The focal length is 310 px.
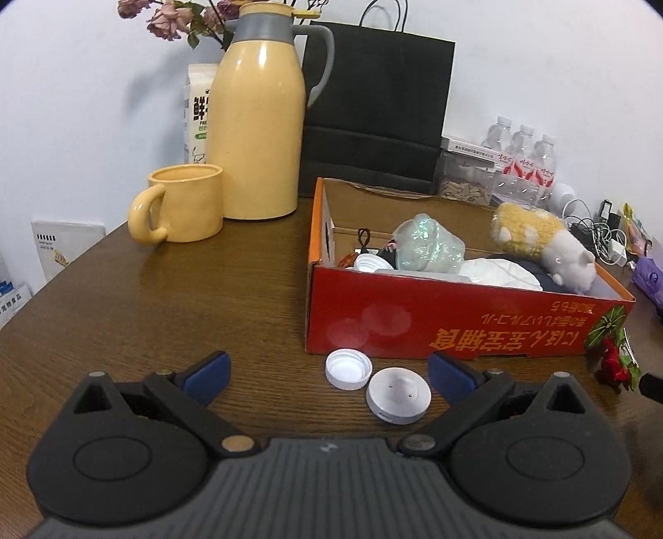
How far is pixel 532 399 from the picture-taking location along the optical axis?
7.9 cm

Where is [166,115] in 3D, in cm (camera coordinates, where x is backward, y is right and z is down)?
(-56.3, -36.9, -36.7)

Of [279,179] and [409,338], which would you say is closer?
[409,338]

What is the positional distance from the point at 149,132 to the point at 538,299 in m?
0.784

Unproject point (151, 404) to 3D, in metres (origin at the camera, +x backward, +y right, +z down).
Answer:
(-0.079, -0.055, 0.040)

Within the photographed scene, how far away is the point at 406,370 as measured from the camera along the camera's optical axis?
193 mm

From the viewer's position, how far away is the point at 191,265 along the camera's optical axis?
0.295 meters

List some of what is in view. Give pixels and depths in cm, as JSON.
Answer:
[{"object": "white lid", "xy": [369, 262], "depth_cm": 27.0}, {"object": "yellow mug", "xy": [182, 207], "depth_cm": 31.3}, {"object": "table", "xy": [187, 299], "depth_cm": 24.7}, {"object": "red box", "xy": [456, 319], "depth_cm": 19.1}, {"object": "bottle cap", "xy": [348, 368], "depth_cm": 19.0}, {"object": "yellow-white plush toy", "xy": [543, 245], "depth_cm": 27.4}]

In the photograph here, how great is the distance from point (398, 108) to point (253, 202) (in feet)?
0.948

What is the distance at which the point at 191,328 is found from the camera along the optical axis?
21.7 cm

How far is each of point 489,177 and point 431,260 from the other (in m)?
0.340

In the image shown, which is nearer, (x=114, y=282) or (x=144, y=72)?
(x=114, y=282)

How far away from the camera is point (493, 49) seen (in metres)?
0.453

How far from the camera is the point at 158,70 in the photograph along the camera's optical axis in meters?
0.506

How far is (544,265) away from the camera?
0.894 feet

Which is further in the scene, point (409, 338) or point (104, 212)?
point (104, 212)

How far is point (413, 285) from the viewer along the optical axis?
17.6 centimetres

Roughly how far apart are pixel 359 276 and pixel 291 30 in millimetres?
371
